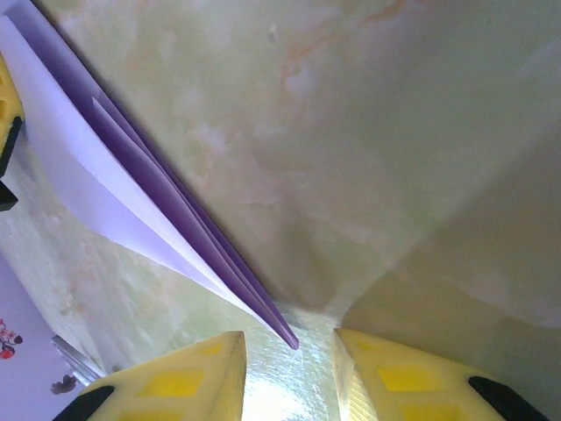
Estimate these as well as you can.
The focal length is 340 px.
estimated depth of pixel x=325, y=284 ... 86 millimetres
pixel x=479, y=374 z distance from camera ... 64 millimetres
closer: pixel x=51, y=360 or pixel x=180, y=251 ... pixel x=180, y=251
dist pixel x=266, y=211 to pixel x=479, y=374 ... 57 millimetres
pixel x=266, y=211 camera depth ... 88 millimetres
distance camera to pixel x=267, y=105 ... 72 millimetres
